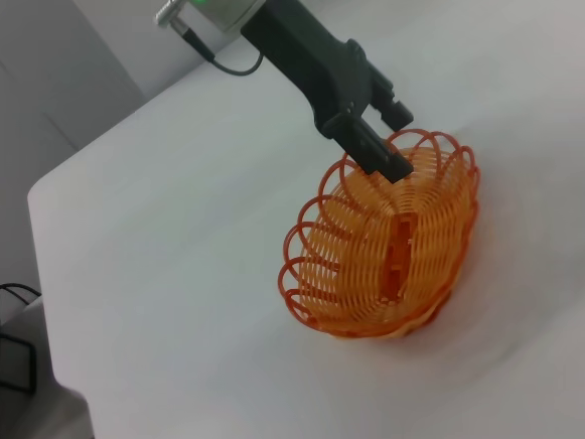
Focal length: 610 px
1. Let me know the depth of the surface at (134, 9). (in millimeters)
757 millimetres
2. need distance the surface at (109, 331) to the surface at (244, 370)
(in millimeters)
157 millimetres
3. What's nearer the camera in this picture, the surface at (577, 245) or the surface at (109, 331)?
The surface at (577, 245)
